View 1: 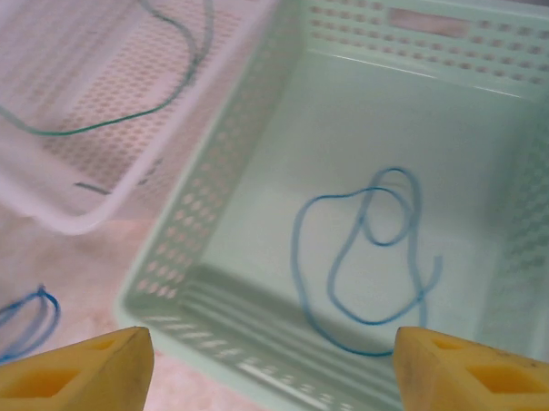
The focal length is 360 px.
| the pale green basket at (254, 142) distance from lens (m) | 0.35 |
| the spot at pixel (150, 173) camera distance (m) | 0.27 |
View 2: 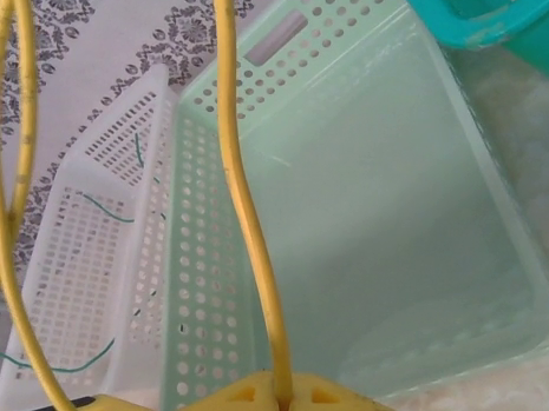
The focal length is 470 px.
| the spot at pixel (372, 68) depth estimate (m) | 0.40 |
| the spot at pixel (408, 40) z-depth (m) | 0.38 |
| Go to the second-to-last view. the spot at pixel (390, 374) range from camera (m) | 0.27 |
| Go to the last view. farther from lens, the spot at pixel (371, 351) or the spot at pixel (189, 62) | spot at pixel (189, 62) |
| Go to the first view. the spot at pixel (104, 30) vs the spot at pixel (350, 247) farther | spot at pixel (104, 30) |
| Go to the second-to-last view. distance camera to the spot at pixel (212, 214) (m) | 0.32 |
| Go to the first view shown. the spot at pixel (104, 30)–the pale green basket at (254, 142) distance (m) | 0.25 |
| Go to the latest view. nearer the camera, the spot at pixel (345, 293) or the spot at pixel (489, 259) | spot at pixel (489, 259) |
